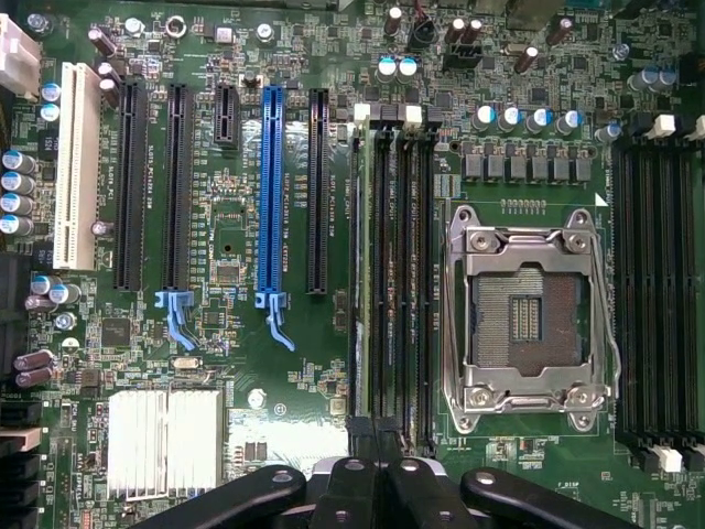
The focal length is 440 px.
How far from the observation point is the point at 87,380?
185 millimetres

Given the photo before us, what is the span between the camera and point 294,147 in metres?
0.20

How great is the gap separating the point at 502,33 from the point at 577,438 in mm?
194

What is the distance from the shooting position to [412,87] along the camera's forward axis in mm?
202

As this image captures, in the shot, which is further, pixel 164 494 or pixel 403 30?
pixel 403 30

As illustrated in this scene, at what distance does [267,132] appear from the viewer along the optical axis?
0.622 feet

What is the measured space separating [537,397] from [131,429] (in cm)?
17.6

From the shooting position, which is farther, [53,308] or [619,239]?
[619,239]

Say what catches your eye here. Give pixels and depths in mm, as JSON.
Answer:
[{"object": "CPU socket", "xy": [528, 320], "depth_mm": 198}, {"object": "ram", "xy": [360, 266], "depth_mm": 192}]

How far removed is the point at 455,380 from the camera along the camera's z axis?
0.19 meters

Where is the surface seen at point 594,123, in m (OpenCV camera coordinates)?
(0.117, -0.070, 0.207)

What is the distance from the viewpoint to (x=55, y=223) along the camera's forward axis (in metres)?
0.17

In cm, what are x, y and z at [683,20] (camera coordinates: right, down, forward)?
(16.5, -12.4, 21.4)

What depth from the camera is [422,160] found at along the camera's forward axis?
0.20 meters

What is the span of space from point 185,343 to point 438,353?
0.11 metres

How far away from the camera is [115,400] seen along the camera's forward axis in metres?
0.18

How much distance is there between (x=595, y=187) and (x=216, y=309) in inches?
7.31
